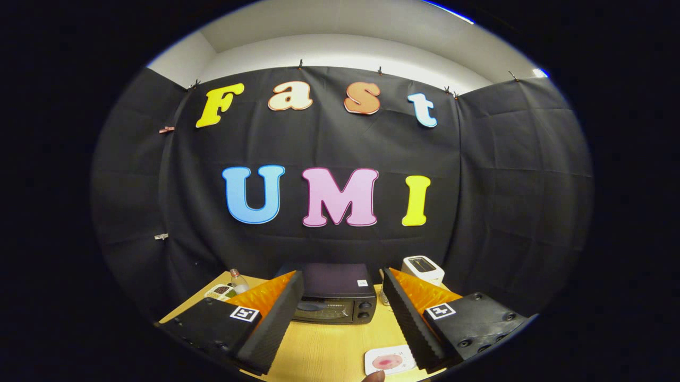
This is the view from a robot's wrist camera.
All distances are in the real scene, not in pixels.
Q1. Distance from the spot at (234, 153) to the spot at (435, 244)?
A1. 124.3 cm

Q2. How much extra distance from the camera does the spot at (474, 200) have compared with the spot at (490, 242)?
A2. 14.5 cm

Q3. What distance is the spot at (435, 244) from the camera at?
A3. 89.5 cm

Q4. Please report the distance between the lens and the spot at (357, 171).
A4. 80.5 cm

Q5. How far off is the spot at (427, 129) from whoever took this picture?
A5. 87.6 cm

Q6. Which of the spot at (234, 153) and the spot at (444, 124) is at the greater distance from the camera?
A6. the spot at (444, 124)

